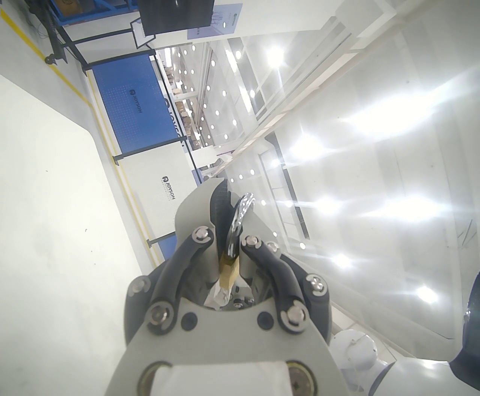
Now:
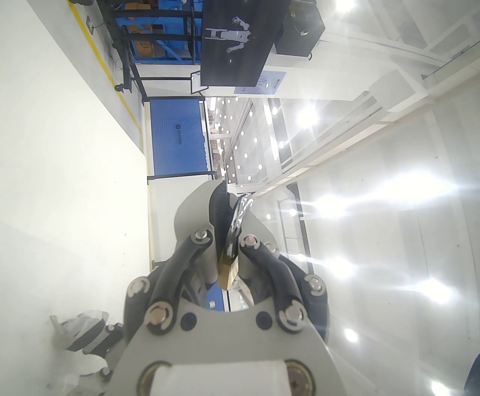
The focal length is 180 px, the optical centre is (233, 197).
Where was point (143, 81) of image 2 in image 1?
[77, 46]
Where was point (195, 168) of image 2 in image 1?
[165, 137]
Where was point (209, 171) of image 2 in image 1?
[181, 136]
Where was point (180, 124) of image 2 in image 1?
[135, 88]
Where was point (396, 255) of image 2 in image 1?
[375, 185]
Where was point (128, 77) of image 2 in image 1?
[58, 44]
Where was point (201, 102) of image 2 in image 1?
[153, 57]
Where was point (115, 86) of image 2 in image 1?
[45, 59]
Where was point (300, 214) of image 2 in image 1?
[283, 164]
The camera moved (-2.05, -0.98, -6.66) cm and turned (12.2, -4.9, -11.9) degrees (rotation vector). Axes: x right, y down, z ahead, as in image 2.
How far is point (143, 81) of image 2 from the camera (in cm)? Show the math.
Same point in image 1: (77, 46)
Lens distortion: too large to triangulate
Depth ≈ 282.9 cm
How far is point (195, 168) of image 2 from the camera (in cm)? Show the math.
Same point in image 1: (165, 137)
Lens distortion: small
Without the rotation = (165, 137) rotated by (-12.2, 4.9, 11.9) degrees = (194, 168)
Parallax in x = 194 - 195 = -1 px, too small to triangulate
Depth ≈ 320.3 cm
